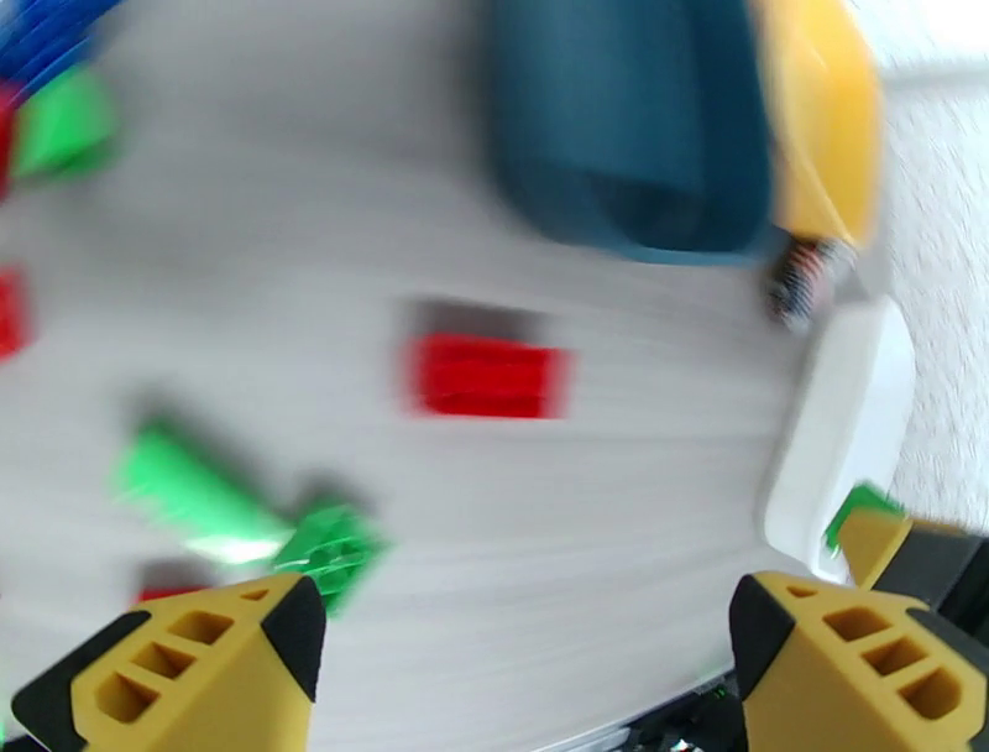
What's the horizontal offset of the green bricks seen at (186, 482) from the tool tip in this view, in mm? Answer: left: 113 mm
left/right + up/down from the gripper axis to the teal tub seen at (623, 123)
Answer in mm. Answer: right: 62 mm and up: 85 mm
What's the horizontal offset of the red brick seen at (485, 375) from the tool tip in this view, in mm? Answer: left: 12 mm
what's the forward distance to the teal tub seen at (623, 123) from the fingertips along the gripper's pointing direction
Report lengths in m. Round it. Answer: around 0.23 m
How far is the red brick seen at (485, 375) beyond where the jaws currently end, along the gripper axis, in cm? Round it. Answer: around 13 cm
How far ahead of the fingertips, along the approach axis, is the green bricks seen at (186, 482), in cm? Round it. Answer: around 6 cm
